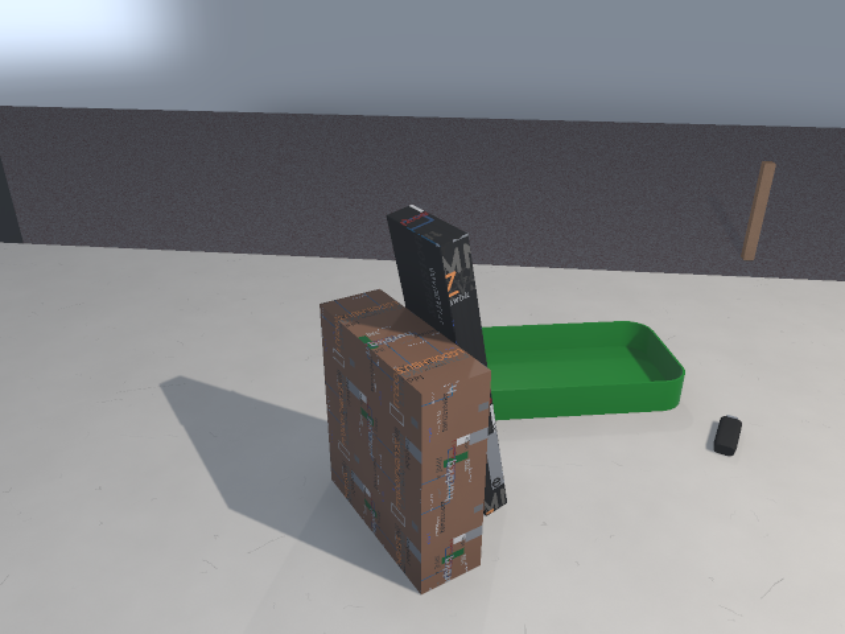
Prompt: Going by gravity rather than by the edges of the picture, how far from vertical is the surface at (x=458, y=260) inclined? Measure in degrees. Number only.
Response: 0

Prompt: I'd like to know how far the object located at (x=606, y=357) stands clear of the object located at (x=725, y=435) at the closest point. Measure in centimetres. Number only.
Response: 3.3

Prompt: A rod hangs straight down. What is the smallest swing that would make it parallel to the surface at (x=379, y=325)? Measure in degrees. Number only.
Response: 90

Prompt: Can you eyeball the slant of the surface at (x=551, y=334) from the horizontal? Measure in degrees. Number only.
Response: 90

